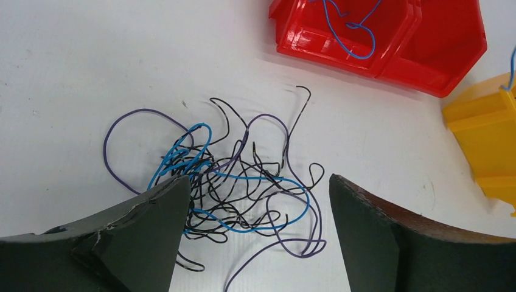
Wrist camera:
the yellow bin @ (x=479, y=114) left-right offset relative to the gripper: right by 28 cm
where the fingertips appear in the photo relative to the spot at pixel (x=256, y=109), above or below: below
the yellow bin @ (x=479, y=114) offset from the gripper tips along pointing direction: 16 cm
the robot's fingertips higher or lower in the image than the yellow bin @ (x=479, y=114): lower
